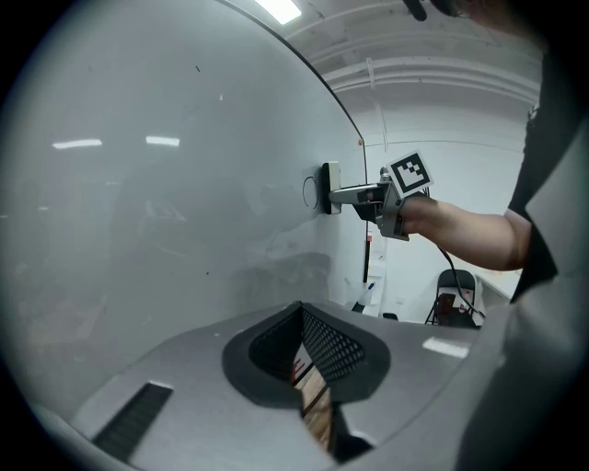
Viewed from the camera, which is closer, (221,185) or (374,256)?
(221,185)

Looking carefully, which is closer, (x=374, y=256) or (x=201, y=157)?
(x=201, y=157)

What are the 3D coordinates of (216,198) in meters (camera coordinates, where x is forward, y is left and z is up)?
(0.138, 0.087, 0.040)

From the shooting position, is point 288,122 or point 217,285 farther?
point 288,122

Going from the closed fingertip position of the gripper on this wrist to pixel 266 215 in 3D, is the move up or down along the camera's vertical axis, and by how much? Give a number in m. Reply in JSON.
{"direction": "up", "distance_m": 0.080}

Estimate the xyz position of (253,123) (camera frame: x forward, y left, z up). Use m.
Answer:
(0.161, 0.060, 0.157)

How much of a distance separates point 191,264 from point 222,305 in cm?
6.3

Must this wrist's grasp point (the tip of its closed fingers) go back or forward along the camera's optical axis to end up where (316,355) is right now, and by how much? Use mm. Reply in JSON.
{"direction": "back", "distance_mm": 30}

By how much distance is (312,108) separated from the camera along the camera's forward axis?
0.888 ft

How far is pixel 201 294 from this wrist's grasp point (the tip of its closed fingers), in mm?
114

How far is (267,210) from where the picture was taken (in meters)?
0.194

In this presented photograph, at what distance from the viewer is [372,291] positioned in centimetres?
65.5

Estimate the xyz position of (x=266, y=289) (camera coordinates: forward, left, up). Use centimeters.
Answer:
(19.9, 4.5, -8.3)

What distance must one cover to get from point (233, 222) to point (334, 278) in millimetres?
338

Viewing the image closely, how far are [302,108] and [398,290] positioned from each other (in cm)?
183.4

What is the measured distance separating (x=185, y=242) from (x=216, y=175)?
0.079 m

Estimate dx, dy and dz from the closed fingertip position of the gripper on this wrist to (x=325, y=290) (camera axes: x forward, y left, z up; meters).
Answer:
(0.242, -0.070, -0.096)

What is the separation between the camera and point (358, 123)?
4.702 feet

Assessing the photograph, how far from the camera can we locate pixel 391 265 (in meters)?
1.362

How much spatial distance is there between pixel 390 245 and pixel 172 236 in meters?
1.718

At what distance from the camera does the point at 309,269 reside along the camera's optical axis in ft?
0.944

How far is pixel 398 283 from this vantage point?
1324 mm

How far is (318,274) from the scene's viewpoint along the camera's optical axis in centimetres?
32.0

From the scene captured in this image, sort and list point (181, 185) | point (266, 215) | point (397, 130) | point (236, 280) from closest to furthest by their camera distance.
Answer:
point (181, 185)
point (236, 280)
point (266, 215)
point (397, 130)

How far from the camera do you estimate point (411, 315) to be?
1.228 metres

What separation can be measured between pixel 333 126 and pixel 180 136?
426 millimetres

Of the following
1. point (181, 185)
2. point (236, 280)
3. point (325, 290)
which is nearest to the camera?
point (181, 185)
